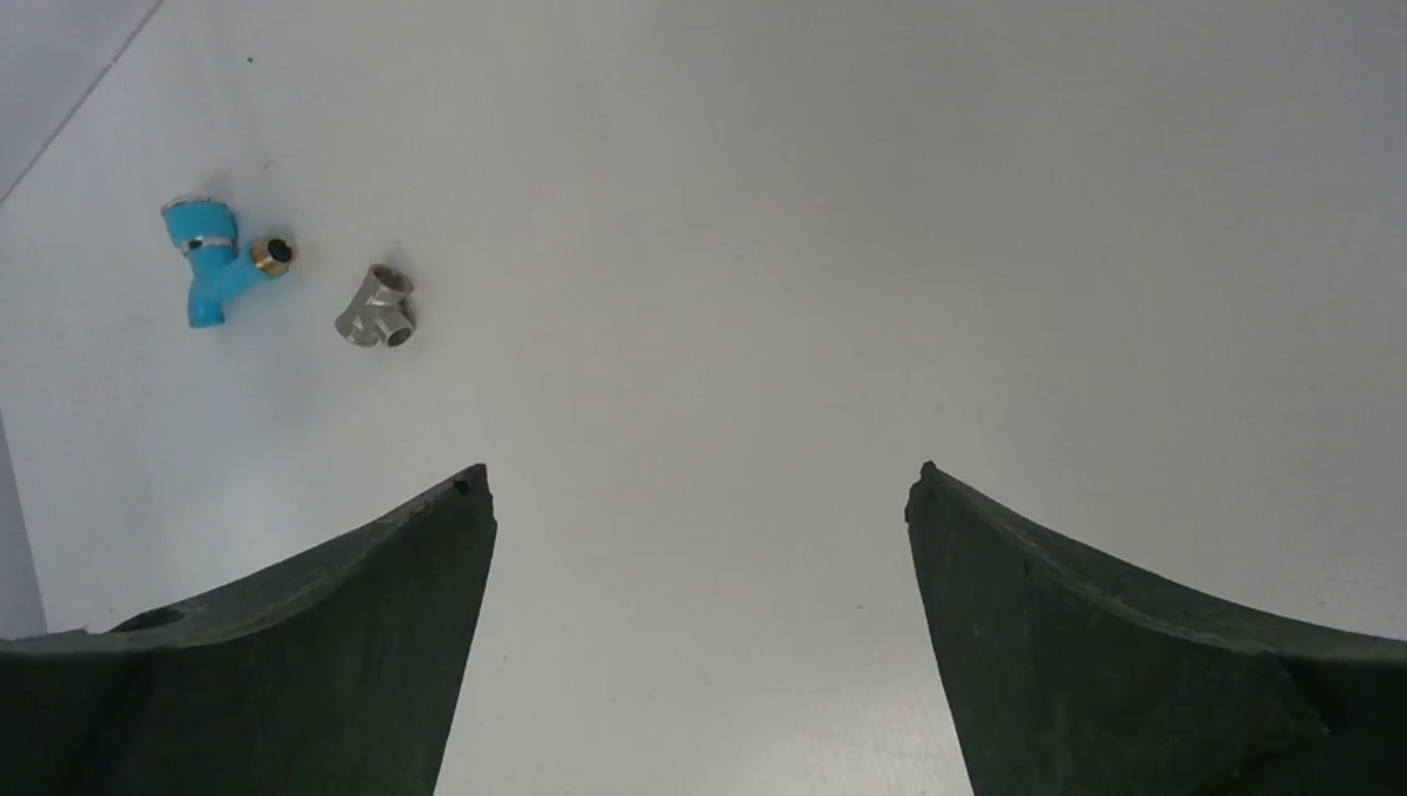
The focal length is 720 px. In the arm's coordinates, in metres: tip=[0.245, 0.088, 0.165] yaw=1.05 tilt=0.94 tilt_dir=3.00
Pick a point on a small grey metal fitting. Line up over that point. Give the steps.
Small grey metal fitting: pixel (374, 322)
Going straight down, the gripper lands at: (882, 424)
Offset right in the image ~ -0.294 m
Offset up in the image ~ 0.049 m
Image right, in the arm's axes = (cos(yaw), sin(yaw)) = (cos(1.05), sin(1.05)) = (0.498, 0.867)
Image up, in the arm's axes = (-sin(yaw), cos(yaw)) = (-0.867, 0.498)
Move = offset right * image right + offset up * image up = -0.294 * (0.498, 0.867) + 0.049 * (-0.867, 0.498) = (-0.189, -0.230) m
New position = tip + move = (0.245, 0.088) + (-0.189, -0.230) = (0.056, -0.142) m
Length of the move = sqrt((-0.189)**2 + (-0.230)**2) = 0.298 m
Already lined up (within 0.02 m)? 0.298 >= 0.02, so no
